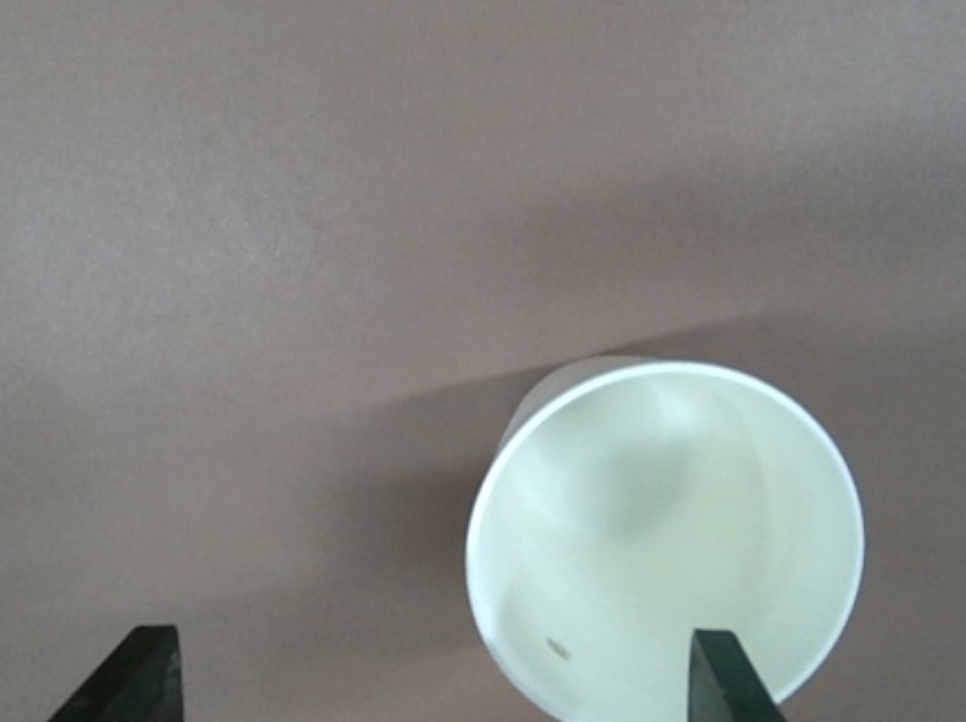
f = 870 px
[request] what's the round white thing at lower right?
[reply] An open-topped white cup.
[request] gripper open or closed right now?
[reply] It's open, with the two fingers well apart.
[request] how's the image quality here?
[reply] Dim, slightly soft and grainy.
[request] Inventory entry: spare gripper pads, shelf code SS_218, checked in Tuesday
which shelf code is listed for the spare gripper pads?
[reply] The shelf code listed is SS_218.
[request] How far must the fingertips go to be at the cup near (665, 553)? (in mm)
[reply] 93
